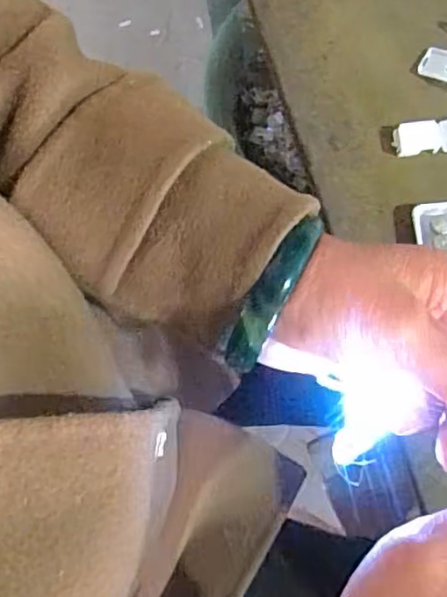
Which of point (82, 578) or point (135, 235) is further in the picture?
point (135, 235)

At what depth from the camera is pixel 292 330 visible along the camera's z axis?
8.82 inches

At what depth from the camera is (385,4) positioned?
0.364 meters

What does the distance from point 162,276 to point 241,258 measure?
0.037m

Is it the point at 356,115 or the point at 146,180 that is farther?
the point at 356,115

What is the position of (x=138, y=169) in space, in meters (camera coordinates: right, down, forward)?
(-0.032, -0.050, 0.233)

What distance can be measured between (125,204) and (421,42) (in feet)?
0.782

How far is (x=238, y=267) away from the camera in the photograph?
0.223 m

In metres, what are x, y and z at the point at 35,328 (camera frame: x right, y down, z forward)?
(-0.070, 0.010, 0.235)

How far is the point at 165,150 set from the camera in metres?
0.234

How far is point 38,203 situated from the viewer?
0.238 m

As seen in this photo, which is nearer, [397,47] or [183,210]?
[183,210]

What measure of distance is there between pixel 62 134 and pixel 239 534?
307 mm

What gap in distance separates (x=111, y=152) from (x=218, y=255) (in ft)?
0.193

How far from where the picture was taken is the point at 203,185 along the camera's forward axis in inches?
9.01

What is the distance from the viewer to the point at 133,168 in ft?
0.765

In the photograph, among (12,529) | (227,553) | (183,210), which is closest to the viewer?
(12,529)

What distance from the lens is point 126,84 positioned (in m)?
0.256

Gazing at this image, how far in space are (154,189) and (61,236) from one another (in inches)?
1.67

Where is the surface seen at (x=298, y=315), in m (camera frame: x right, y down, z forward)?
(0.027, 0.006, 0.220)

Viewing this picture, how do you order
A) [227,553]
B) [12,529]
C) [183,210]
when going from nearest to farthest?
1. [12,529]
2. [183,210]
3. [227,553]

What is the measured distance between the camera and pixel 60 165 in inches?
9.36

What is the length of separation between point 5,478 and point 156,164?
11.8 centimetres
